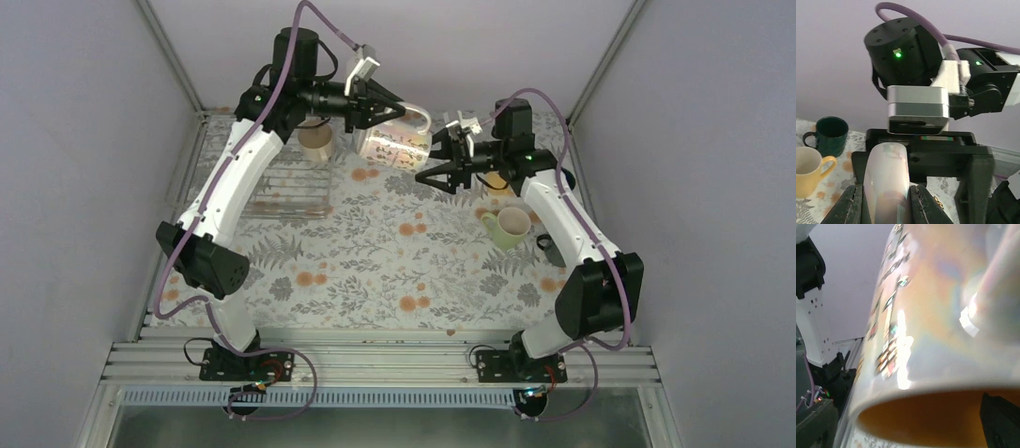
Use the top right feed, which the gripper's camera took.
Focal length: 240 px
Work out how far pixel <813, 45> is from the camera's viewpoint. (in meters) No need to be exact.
0.66 meters

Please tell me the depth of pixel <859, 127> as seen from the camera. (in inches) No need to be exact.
32 inches

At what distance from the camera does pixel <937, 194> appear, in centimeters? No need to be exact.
65 centimeters

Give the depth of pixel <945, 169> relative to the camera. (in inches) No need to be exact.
9 inches

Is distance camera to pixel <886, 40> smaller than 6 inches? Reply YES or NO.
NO

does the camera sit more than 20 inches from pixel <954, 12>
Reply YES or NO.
YES

